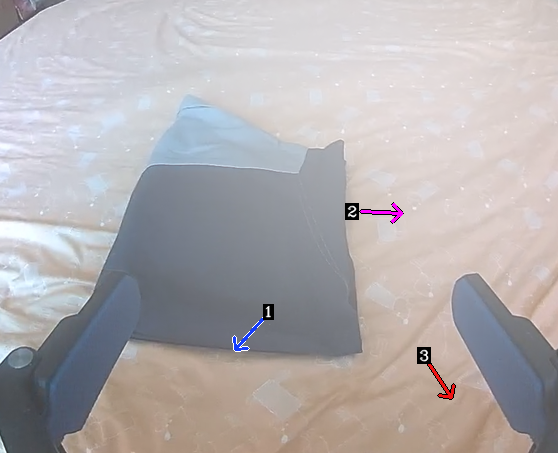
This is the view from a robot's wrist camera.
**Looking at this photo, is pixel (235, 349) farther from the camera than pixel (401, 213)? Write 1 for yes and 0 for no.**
0

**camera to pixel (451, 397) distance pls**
29.7 centimetres

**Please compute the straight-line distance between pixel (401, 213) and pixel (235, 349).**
25.1 centimetres

